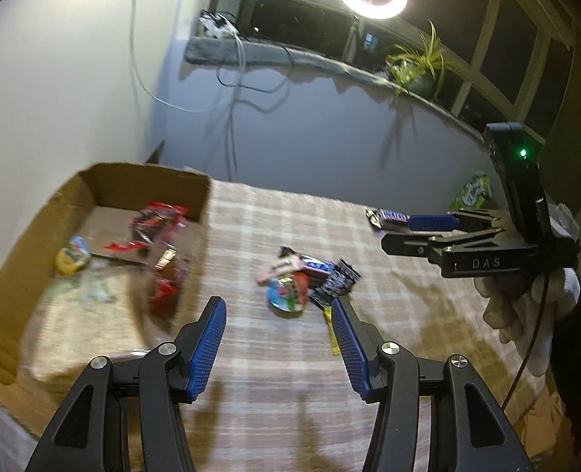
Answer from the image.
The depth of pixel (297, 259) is 25.1 cm.
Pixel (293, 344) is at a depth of 20.4 cm.
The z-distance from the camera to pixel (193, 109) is 60.7 cm.
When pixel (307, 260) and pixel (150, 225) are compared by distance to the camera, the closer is pixel (150, 225).
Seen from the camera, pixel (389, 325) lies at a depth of 24.4 cm.
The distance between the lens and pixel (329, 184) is 83.1 cm.
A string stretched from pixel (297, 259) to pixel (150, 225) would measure 15.1 cm.
